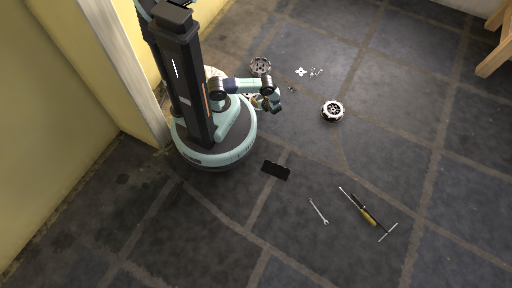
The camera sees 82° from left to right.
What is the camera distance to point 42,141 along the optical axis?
1191 mm

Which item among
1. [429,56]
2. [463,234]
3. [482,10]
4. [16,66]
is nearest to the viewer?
[16,66]

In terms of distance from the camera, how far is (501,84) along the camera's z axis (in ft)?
6.148

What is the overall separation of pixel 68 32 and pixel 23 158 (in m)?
0.550

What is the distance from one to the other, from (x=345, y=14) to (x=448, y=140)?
43.23 inches

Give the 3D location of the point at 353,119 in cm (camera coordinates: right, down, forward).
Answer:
(56.5, -14.2, 171.5)

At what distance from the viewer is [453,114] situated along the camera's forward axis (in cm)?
175.7

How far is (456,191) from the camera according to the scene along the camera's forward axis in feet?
5.056

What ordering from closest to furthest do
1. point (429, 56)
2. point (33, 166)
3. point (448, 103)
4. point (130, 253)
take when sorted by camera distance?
point (33, 166) < point (130, 253) < point (448, 103) < point (429, 56)

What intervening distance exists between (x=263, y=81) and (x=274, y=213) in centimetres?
63.8

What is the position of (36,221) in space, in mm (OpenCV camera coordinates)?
(-999, 353, 1347)

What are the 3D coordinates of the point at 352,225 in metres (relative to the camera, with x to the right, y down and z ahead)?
(0.470, 0.397, 1.442)

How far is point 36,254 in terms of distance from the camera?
4.368ft

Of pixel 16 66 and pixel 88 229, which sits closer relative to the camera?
pixel 16 66

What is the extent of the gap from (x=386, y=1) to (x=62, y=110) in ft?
7.244

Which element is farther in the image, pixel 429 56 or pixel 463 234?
pixel 429 56

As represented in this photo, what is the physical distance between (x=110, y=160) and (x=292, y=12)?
5.058 ft

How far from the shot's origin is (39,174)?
1.248m

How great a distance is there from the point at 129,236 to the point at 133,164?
365mm

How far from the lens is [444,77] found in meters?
1.882

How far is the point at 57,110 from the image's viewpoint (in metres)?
1.193

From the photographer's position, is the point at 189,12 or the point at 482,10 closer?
the point at 189,12

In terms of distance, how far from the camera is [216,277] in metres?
1.317
